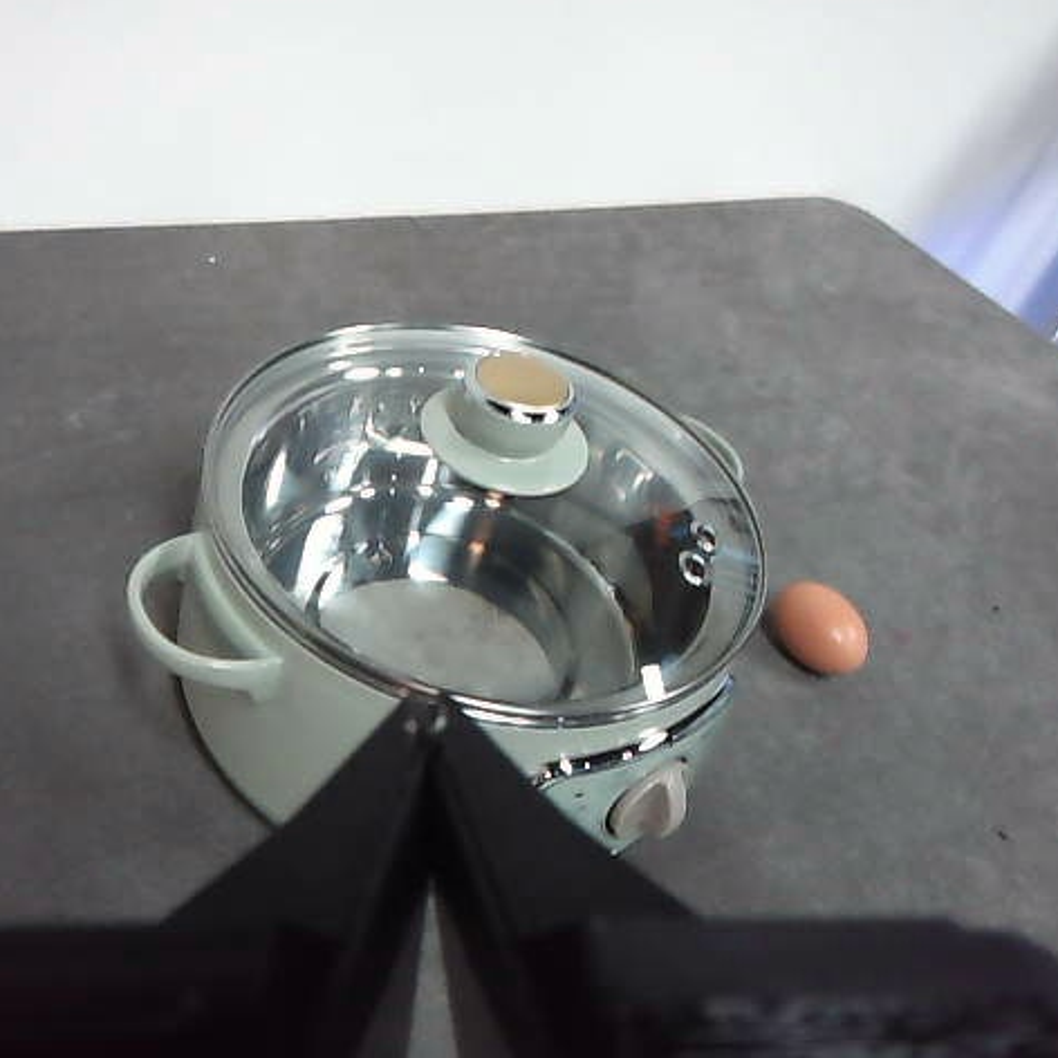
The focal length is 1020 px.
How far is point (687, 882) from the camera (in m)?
0.467
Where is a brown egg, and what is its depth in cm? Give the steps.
Pixel: (817, 622)
Edge pixels: (782, 589), (859, 667)
Apparent size = sqrt((859 - 782)**2 + (667 - 589)**2) = 110 px
Real size ~ 5.8 cm
Distance = focal length * real size / apparent size = 1020 * 5.8 / 110 = 53.8 cm
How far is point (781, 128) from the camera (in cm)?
102.7
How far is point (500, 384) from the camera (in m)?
0.384
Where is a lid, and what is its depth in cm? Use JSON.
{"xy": [362, 521], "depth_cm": 52.0}
